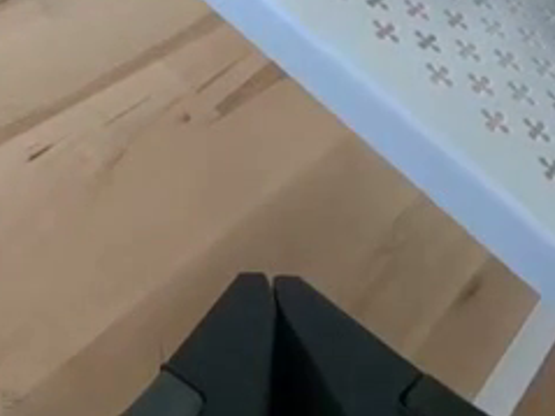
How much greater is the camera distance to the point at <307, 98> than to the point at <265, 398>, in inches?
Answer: around 12 inches
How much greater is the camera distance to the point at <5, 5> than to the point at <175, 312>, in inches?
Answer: around 2 inches
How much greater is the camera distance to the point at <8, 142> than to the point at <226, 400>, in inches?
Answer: around 9 inches
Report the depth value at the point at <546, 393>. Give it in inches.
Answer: around 13 inches
